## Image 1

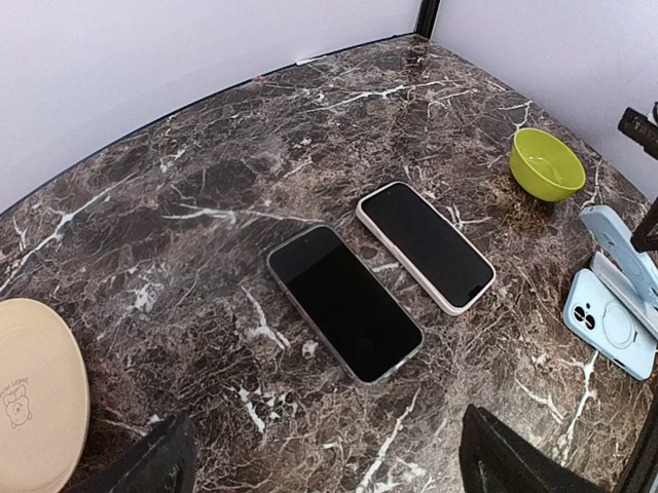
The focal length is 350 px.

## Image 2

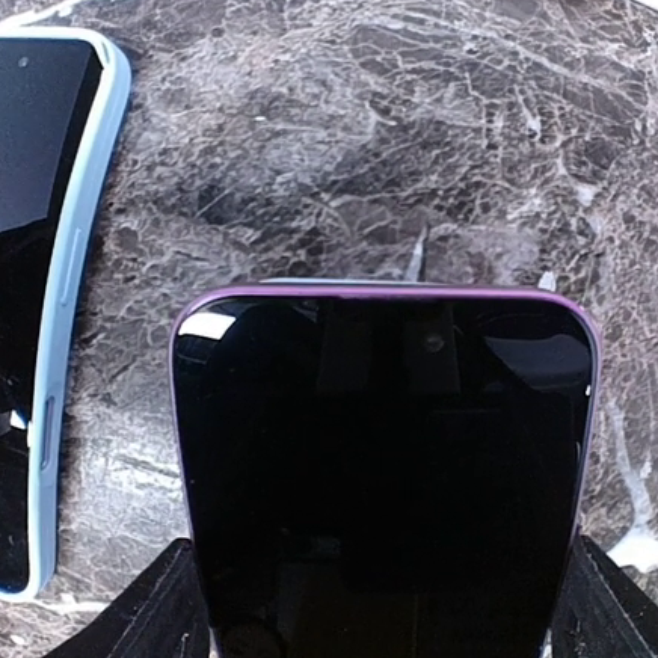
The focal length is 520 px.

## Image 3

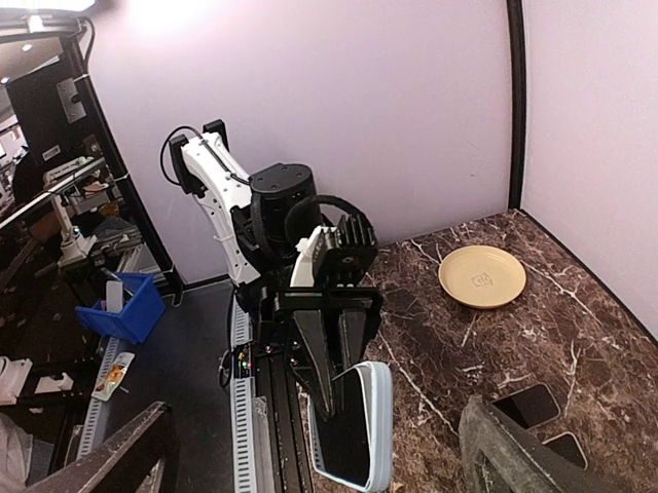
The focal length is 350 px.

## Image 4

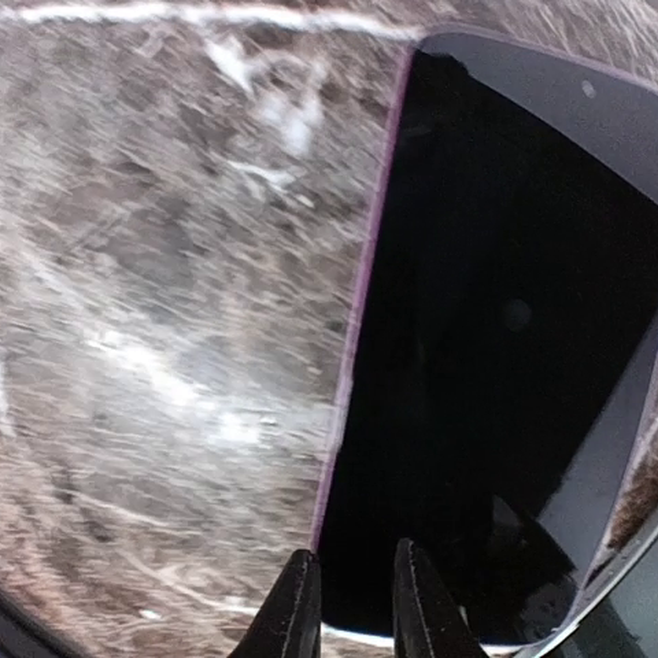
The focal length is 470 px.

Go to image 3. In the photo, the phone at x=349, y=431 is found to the right of the gripper.
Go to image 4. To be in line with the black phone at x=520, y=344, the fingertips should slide 3.9 centimeters right.
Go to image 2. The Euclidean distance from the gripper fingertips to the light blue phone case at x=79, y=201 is 10.1 centimeters.
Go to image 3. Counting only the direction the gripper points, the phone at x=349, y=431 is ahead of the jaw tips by 6.3 centimeters.
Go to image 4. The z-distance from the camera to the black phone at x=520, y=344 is 10.9 centimeters.
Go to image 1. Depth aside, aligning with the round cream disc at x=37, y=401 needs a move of 25.9 centimeters left and 13.2 centimeters down.
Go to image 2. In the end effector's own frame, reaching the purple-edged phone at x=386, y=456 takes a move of 0.1 centimeters right, 2.5 centimeters up and 0.8 centimeters forward.
